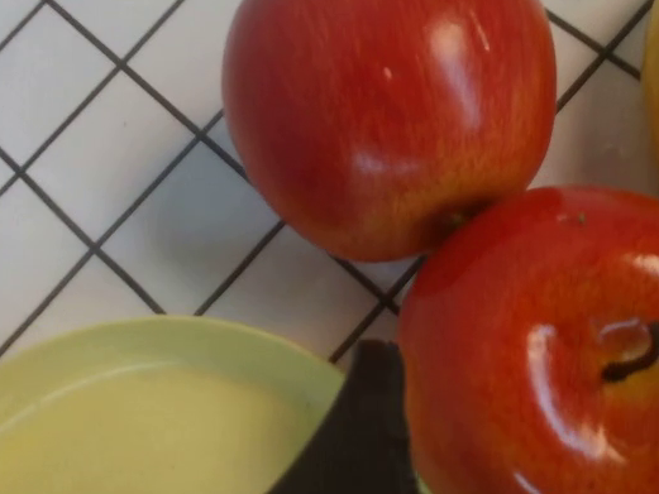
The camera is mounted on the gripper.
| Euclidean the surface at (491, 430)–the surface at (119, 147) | 15.9 centimeters |
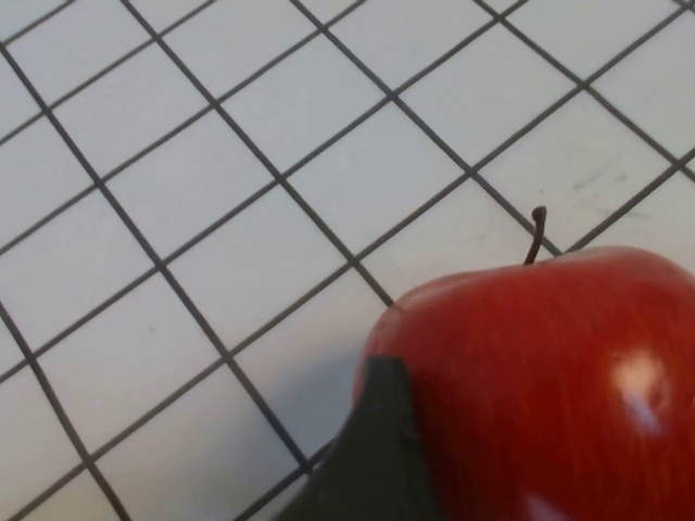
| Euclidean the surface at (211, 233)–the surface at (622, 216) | 12.8 centimeters |
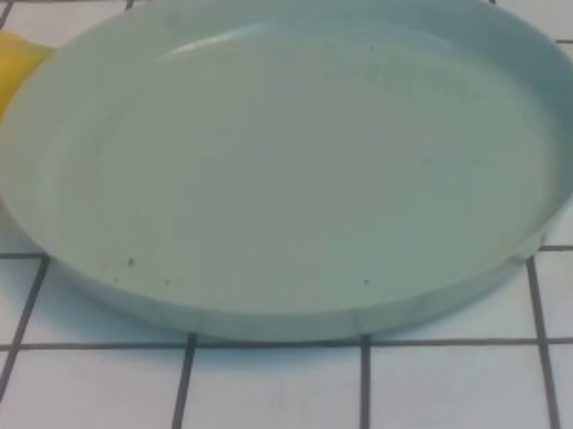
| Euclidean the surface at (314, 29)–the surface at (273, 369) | 18.1 centimeters |
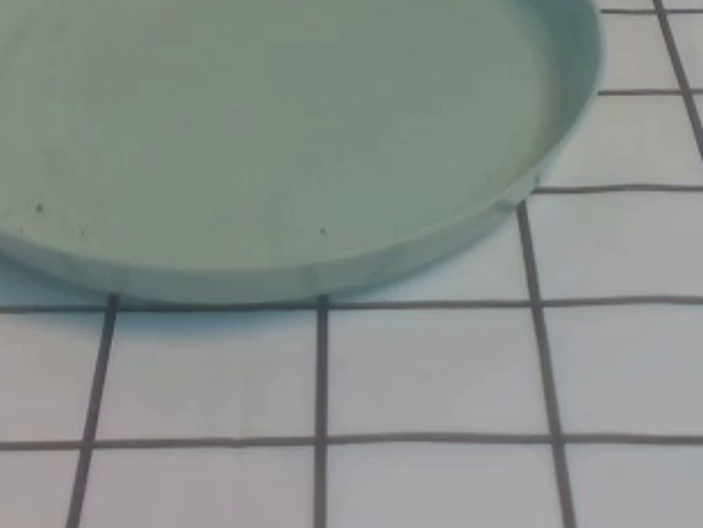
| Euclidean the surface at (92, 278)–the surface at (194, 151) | 6.0 centimeters |
